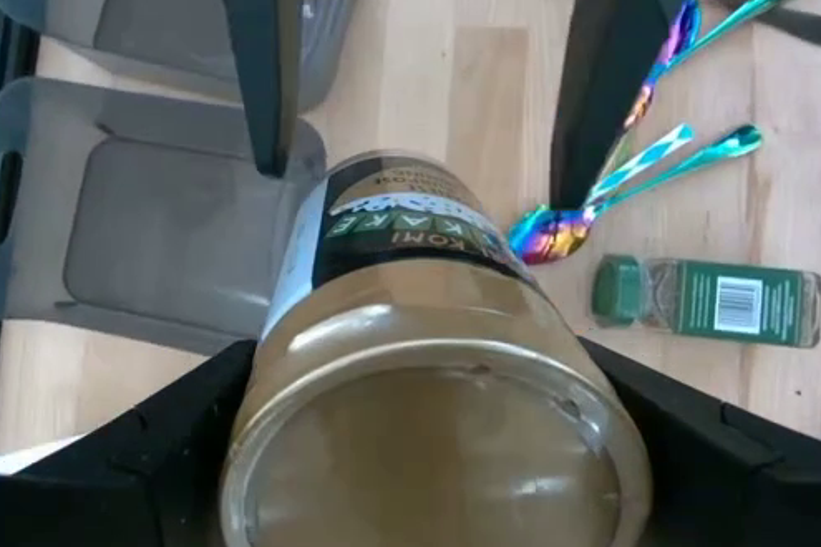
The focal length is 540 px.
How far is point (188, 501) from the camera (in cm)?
6.9
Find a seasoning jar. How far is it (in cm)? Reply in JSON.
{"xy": [742, 304], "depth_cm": 28.4}
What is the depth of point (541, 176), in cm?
34.3
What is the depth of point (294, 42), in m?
0.11
